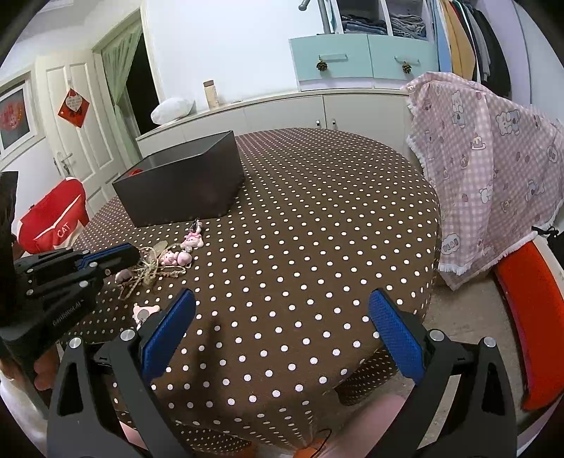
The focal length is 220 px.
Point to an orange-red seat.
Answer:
[529,317]

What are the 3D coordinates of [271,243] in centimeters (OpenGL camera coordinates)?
(-0.7, -1.1, -16.9)

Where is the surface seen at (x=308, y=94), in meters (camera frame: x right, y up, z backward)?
(0.121, 0.590, -0.814)

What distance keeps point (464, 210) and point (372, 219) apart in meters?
0.572

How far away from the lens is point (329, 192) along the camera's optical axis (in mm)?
212

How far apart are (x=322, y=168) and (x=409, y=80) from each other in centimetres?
95.9

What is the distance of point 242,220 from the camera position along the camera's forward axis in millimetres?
201

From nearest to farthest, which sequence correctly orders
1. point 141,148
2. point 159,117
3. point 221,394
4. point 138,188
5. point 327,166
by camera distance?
point 221,394, point 138,188, point 327,166, point 141,148, point 159,117

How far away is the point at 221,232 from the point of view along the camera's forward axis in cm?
19.1

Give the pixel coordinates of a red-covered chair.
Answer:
(53, 218)

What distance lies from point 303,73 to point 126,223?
0.978 metres

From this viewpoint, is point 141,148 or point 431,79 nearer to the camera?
point 431,79

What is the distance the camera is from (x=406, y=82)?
72.7cm

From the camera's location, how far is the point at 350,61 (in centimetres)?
74.5

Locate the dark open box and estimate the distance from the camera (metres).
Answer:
(183, 187), 0.193 metres

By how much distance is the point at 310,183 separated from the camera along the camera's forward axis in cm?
23.3

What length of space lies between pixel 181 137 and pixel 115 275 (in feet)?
3.608

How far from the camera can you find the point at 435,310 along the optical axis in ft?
2.297

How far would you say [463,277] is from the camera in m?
0.683
